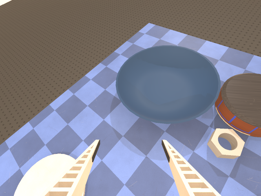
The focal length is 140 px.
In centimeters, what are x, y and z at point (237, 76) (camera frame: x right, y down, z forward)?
(15.0, -3.1, 20.1)

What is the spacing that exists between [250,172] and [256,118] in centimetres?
6.4

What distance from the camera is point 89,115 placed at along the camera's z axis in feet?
0.796

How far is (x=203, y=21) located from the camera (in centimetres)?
172.0

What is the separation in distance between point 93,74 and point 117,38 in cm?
165.4

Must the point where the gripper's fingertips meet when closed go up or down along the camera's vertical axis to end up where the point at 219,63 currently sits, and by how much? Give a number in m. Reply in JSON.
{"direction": "up", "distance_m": 0.109}

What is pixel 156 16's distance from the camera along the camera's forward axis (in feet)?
6.381

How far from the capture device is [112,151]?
0.203 m

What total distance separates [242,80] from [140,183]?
0.192 metres

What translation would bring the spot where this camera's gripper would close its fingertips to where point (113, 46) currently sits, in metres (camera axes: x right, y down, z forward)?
(-0.203, -0.659, 1.568)

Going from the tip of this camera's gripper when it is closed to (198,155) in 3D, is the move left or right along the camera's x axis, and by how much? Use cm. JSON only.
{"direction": "right", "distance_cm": 8.8}

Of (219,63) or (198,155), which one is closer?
(198,155)

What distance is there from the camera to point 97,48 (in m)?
1.751

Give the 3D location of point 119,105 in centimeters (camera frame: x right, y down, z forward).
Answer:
(-1.8, 1.4, 24.4)

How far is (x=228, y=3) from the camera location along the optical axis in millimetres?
1864

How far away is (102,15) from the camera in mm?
2195

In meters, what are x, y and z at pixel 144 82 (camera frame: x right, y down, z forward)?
(0.026, -0.028, 0.259)

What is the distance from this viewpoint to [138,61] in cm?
26.8

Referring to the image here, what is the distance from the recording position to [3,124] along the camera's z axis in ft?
4.318

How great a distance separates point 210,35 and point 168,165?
1783mm

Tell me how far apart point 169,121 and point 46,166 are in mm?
183

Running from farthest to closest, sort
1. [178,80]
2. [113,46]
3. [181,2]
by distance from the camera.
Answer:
[181,2] > [113,46] > [178,80]

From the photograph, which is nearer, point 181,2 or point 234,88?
point 234,88

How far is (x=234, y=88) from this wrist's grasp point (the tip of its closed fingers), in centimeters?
15.5

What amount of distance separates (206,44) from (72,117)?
0.299 m

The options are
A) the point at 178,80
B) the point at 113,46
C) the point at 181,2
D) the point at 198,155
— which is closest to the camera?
the point at 198,155

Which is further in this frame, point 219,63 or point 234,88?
point 219,63
